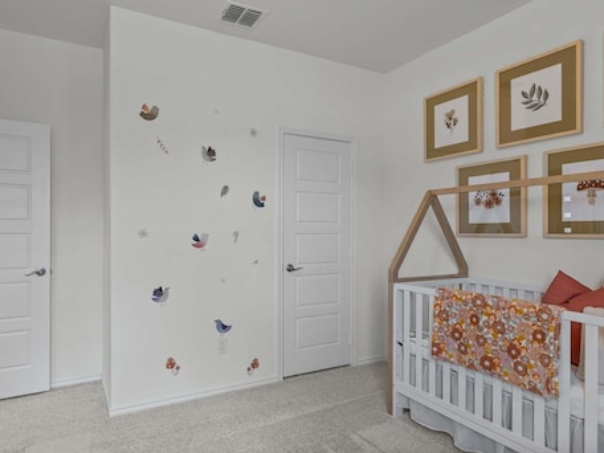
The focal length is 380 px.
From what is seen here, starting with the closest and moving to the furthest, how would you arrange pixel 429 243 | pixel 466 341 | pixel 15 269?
pixel 466 341, pixel 15 269, pixel 429 243

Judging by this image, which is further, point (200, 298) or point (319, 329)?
point (319, 329)

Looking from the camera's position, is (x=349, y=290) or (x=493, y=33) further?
(x=349, y=290)

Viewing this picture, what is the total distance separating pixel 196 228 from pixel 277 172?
2.54 ft

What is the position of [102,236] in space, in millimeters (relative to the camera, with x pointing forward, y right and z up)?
(2809, -1557, -78)

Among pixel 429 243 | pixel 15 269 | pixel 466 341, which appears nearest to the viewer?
pixel 466 341

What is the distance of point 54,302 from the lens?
2.65 metres

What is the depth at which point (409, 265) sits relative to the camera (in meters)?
3.33

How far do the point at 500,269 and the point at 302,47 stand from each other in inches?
84.3

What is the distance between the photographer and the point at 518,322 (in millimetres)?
1801

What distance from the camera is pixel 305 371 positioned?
123 inches

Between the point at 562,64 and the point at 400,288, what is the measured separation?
5.17 ft

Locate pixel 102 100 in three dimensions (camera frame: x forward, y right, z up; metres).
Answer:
(2.82, -1.56, 0.98)

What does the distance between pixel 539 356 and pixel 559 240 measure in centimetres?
98

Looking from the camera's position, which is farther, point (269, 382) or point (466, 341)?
point (269, 382)

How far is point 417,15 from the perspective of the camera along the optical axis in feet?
8.65

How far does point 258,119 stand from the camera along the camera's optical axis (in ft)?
9.44

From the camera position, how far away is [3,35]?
2.49 m

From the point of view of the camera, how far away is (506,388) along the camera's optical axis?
190 cm

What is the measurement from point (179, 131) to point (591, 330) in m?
2.40

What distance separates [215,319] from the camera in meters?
2.68

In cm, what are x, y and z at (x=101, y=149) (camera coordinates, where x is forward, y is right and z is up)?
(283, -157, 60)

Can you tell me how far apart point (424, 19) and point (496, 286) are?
1846mm
